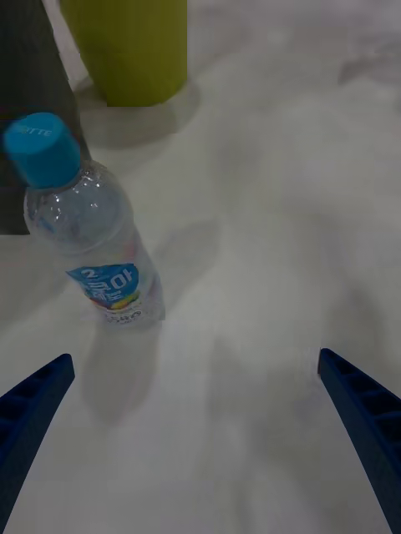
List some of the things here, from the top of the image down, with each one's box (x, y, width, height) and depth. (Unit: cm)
yellow-green cup: [60, 0, 127, 107]; 43.9 cm
clear plastic bottle: [4, 113, 160, 212]; 18.2 cm

